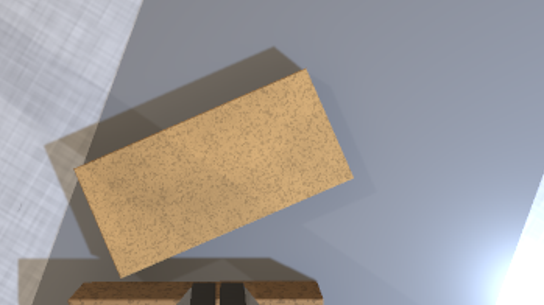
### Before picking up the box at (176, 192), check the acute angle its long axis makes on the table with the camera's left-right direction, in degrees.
23°

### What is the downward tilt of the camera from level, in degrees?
84°

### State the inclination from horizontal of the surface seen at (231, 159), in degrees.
0°

